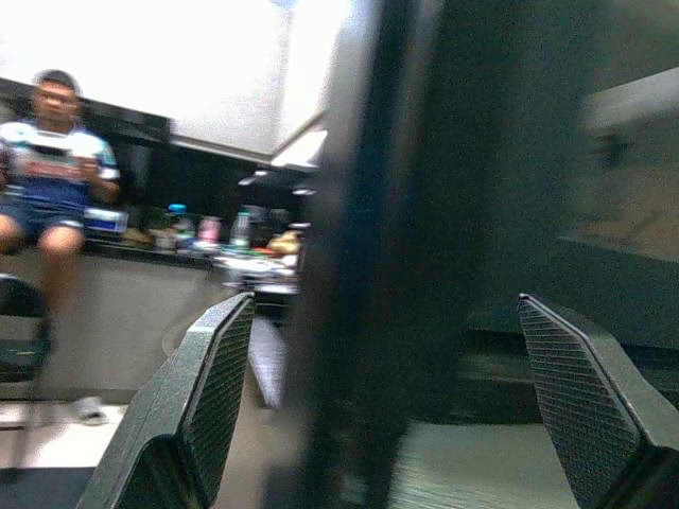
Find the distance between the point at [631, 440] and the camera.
6.7 cm
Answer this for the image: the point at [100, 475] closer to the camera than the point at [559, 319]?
yes
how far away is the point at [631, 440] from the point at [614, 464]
0.7 cm
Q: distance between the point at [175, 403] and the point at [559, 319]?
7.8 cm
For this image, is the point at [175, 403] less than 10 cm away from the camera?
yes
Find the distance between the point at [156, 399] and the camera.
7.1 cm
